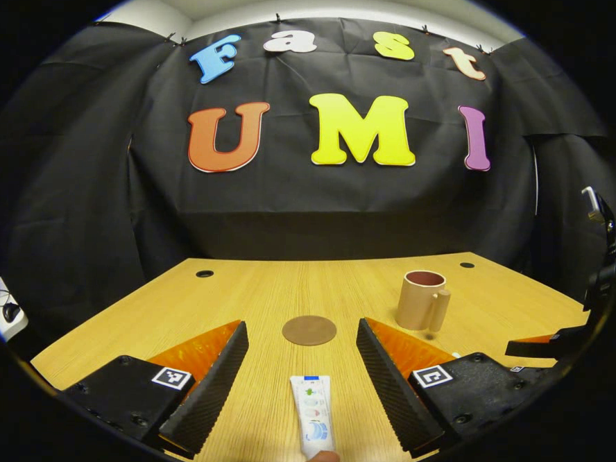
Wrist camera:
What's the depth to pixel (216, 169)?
636 millimeters

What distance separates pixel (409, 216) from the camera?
662 millimeters

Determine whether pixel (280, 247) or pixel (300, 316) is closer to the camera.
Pixel (300, 316)

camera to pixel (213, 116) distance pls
614 millimeters

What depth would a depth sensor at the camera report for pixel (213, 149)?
628 millimeters

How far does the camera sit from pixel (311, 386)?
201 millimeters

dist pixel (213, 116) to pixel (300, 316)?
735 millimeters

